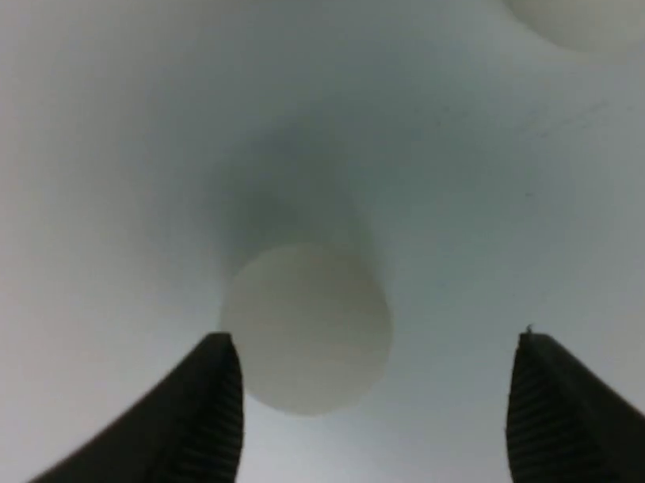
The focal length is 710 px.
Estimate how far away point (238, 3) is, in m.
0.19
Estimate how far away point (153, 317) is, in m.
0.18
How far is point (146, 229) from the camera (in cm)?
18.4
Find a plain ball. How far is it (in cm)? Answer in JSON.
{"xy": [306, 319], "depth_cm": 15.4}
